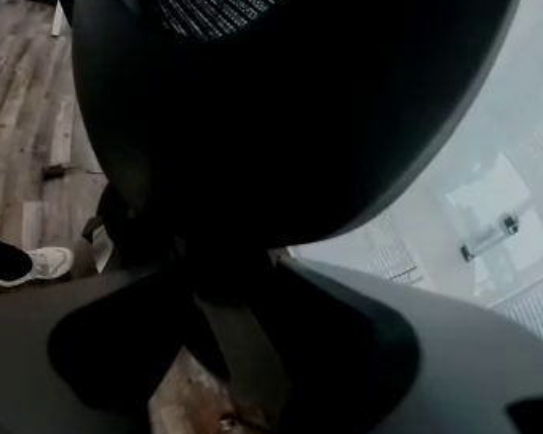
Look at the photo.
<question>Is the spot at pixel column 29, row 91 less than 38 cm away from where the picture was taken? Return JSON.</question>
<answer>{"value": false}</answer>
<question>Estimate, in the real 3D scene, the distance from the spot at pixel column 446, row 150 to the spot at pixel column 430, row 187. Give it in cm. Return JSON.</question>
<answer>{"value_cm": 18.5}</answer>
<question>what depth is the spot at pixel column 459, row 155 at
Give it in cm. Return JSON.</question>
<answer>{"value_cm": 92.6}</answer>
